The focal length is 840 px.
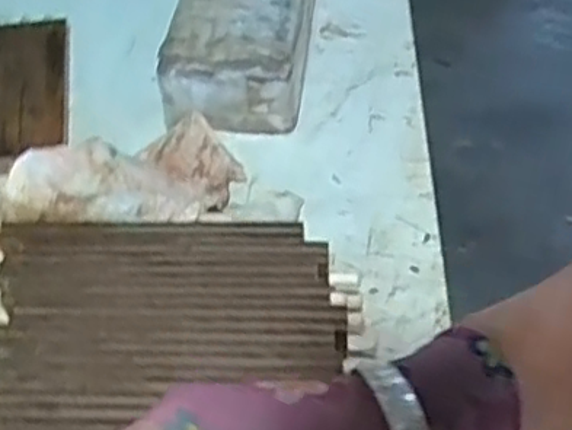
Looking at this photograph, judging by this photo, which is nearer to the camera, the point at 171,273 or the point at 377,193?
the point at 171,273

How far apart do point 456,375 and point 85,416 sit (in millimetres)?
203

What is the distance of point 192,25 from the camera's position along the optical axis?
0.66 m

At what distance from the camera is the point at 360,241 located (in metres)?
0.57

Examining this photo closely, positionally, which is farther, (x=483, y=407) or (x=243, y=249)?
(x=243, y=249)

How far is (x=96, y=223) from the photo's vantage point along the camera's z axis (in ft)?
1.69

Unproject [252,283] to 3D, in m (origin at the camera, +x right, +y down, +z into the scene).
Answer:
(-0.019, 0.038, 0.468)

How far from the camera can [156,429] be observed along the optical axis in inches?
11.21

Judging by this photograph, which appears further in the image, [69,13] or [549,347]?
[69,13]

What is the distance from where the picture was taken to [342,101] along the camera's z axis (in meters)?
0.68

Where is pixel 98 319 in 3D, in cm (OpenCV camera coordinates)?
(-10.2, 5.7, 45.8)

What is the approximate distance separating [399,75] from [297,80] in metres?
0.11

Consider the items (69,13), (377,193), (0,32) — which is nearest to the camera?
(377,193)

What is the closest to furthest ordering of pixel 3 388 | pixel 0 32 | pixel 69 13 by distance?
1. pixel 3 388
2. pixel 0 32
3. pixel 69 13

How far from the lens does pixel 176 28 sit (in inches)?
25.98

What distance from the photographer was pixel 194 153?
61.7 centimetres

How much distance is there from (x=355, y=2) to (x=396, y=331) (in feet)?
1.26

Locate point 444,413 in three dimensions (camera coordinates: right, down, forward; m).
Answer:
(0.056, 0.069, 0.297)

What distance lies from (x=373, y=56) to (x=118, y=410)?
1.392ft

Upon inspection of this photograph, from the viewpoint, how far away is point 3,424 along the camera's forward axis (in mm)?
415

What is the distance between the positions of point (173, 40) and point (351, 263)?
9.00 inches

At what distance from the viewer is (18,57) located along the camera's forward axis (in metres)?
0.74

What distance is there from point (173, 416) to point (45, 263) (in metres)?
0.23
